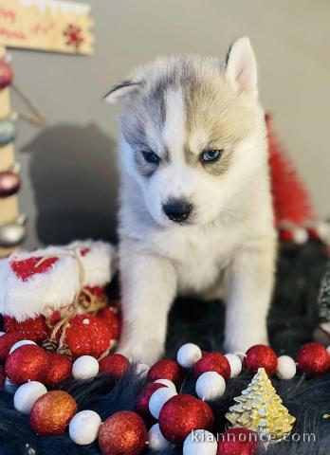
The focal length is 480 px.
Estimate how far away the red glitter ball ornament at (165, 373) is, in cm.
33.4
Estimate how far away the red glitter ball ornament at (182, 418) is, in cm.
26.9
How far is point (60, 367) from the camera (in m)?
0.32
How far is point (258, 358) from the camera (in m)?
0.34
